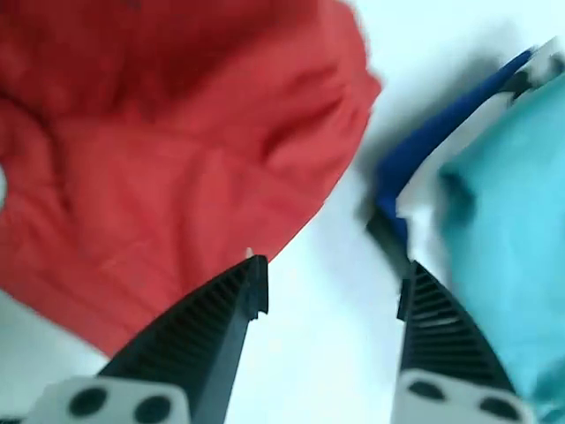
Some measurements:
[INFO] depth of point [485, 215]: 183 millimeters
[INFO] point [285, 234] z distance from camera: 230 millimeters
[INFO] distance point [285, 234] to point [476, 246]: 98 millimeters
